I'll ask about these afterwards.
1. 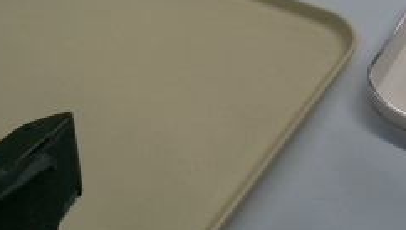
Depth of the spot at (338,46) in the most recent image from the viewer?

about 25.0 centimetres

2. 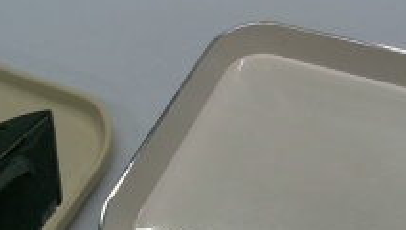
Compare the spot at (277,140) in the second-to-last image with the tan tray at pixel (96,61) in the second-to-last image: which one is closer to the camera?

the spot at (277,140) in the second-to-last image

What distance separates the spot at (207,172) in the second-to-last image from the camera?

about 19.9 centimetres

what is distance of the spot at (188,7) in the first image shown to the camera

about 30.0 centimetres

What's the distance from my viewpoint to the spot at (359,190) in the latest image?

about 18.1 centimetres

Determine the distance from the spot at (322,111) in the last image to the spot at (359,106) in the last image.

about 1.9 centimetres

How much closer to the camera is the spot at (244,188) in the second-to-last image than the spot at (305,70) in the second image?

4.3 centimetres

